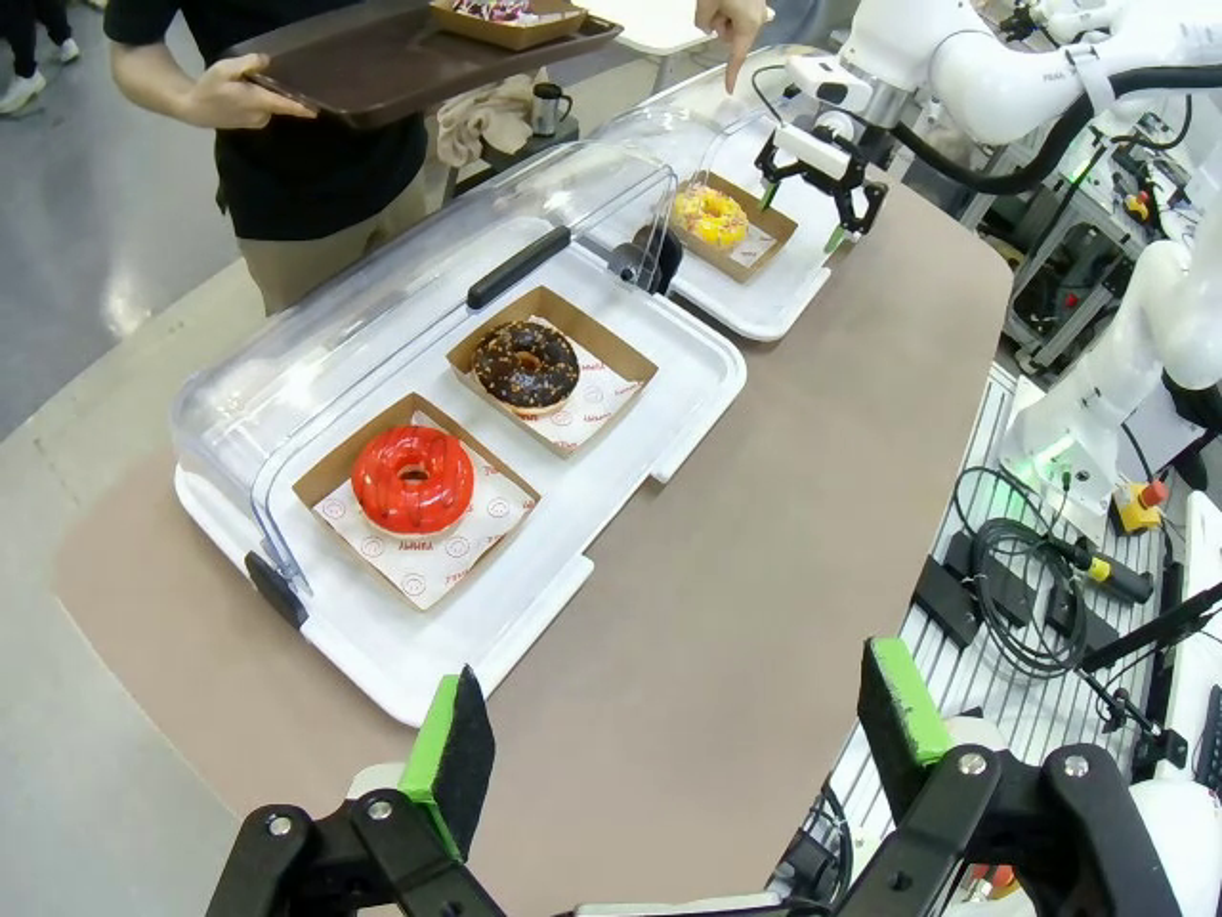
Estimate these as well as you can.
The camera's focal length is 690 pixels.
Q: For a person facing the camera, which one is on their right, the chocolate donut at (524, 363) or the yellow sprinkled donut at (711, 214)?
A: The chocolate donut
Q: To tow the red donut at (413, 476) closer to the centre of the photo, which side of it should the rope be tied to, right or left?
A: Right
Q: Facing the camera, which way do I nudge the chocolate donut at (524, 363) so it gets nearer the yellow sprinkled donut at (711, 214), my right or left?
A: Left
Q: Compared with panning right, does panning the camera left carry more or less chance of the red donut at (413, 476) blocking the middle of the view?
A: More
